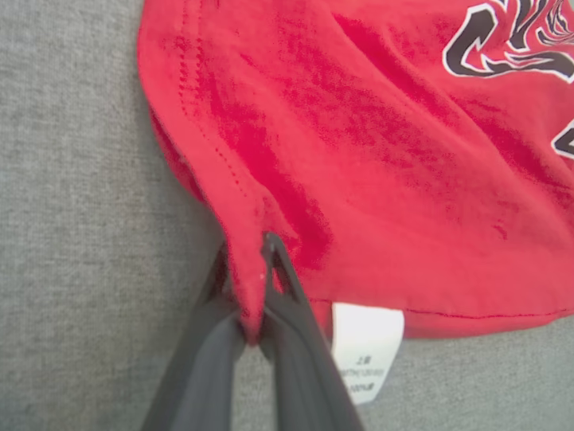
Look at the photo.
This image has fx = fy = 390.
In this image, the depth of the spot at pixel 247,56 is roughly 4.8 inches.
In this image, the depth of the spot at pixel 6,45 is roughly 3.5 inches.
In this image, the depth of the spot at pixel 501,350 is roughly 7.3 inches.
